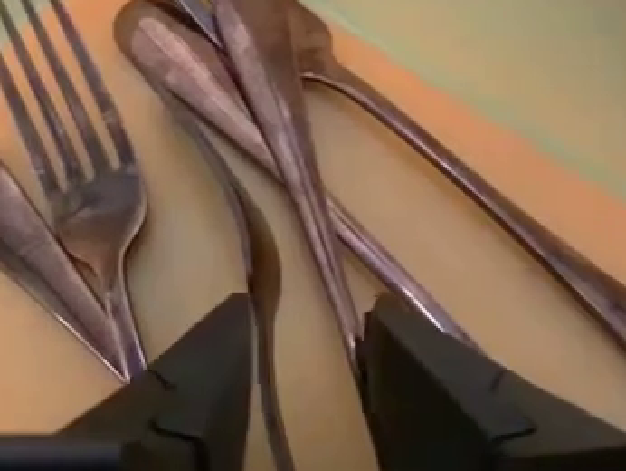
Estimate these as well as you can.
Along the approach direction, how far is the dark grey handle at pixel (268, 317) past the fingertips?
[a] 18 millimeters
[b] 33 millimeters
a

